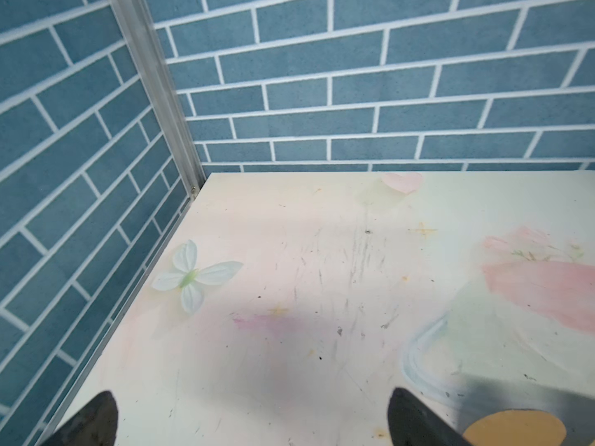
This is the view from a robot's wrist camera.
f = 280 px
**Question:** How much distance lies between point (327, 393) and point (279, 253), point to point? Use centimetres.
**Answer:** about 16.4cm

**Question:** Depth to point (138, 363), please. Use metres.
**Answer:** about 0.261m

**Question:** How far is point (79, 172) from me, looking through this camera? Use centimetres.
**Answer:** about 29.6cm

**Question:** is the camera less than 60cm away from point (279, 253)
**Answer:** yes

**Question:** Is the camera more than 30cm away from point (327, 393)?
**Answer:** no

